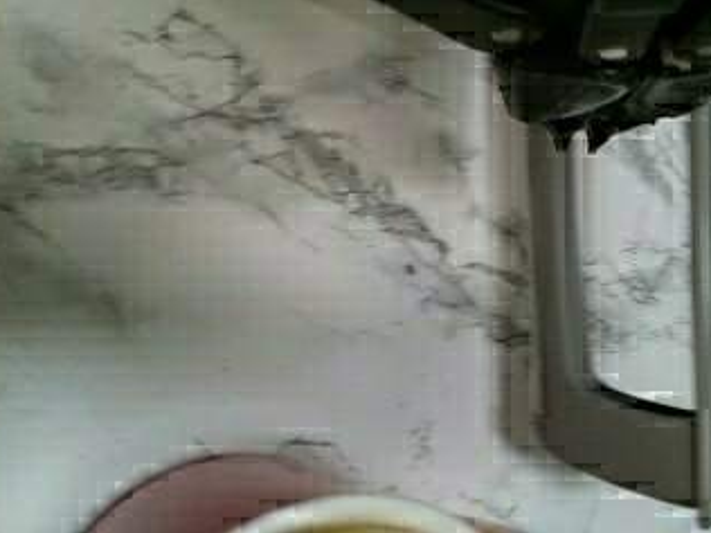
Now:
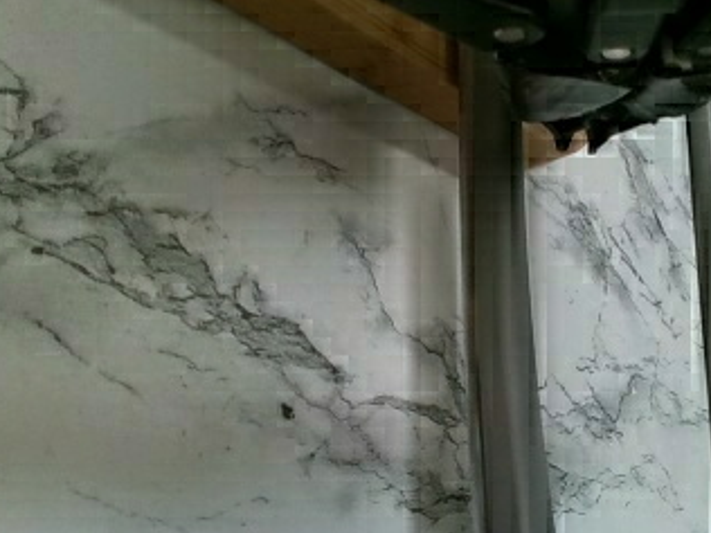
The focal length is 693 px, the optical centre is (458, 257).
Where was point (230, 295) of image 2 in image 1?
[372, 191]
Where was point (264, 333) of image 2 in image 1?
[394, 217]
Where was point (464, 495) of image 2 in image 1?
[533, 335]
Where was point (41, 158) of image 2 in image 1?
[252, 101]
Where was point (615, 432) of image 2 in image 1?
[653, 299]
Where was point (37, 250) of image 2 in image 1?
[255, 161]
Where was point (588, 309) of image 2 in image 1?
[634, 203]
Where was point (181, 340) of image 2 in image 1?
[343, 220]
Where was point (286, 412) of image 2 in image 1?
[410, 270]
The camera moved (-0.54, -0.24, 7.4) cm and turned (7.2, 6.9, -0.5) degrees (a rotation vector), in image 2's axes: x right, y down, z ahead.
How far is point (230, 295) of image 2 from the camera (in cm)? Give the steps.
Same point in image 1: (372, 191)
Lens distortion: small
Corrected for the turn = (372, 191) rotated by (-7.2, -6.9, 0.5) degrees = (286, 277)
Parallax in x = 286 - 230 = 56 px
Pixels from centre = 286 - 458 = -172 px
Depth = (focal length * move right - pixels from centre * move ahead) / parallax = (693 * (-0.54) - (-172) * 7.4) / 56 = (-374.22 - (-1272.8)) / 56 = 898.58 / 56 = 16.0 cm
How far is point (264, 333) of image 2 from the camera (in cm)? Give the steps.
Same point in image 1: (394, 217)
Lens distortion: small
Corrected for the turn = (394, 217) rotated by (-7.2, -6.9, 0.5) degrees = (308, 303)
Parallax in x = 308 - 264 = 44 px
Pixels from centre = 308 - 458 = -150 px
Depth = (focal length * move right - pixels from centre * move ahead) / parallax = (693 * (-0.54) - (-150) * 7.4) / 44 = (-374.22 - (-1110)) / 44 = 735.78 / 44 = 16.7 cm
